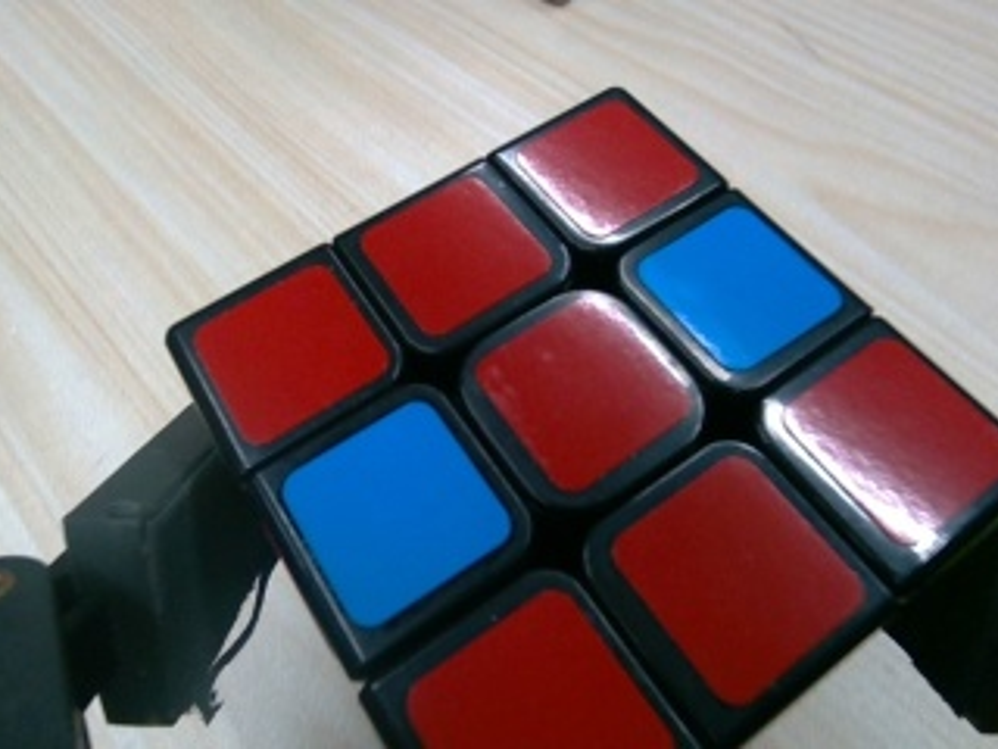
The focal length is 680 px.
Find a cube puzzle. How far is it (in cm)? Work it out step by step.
Pixel: (612, 466)
Edges: (316, 613), (864, 302)
Size in the image = √((864 − 316)² + (613 − 302)²) = 630 px
Physical size ≈ 5.9 cm
Depth = focal length × physical size / size in the image = 680 × 5.9 / 630 = 6.4 cm
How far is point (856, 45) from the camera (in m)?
0.21
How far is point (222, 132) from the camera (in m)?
0.20
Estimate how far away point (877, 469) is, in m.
0.06
